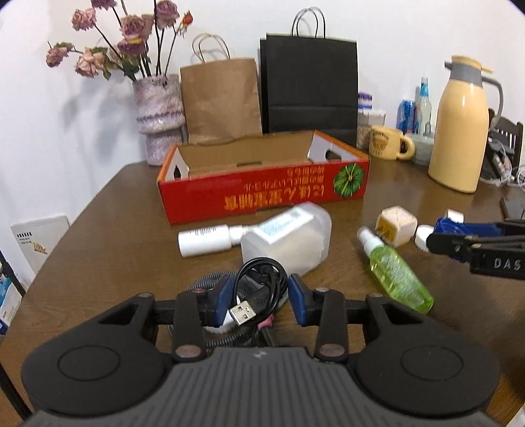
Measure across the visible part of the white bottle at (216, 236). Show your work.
Actual span ≈ 3.1 cm
Edge pixels: (215, 225), (219, 251)
Span in pixels = sqrt((219 - 215)^2 + (251 - 225)^2) = 26 px
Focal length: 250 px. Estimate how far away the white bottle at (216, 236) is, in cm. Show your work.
Distance from the camera = focal length * actual span / span in pixels = 250 * 3.1 / 26 = 29.8 cm
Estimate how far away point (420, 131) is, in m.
0.716
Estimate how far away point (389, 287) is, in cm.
20.8
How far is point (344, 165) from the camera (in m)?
0.357
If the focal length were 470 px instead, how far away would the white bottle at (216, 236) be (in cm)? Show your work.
Distance from the camera = focal length * actual span / span in pixels = 470 * 3.1 / 26 = 56.0 cm
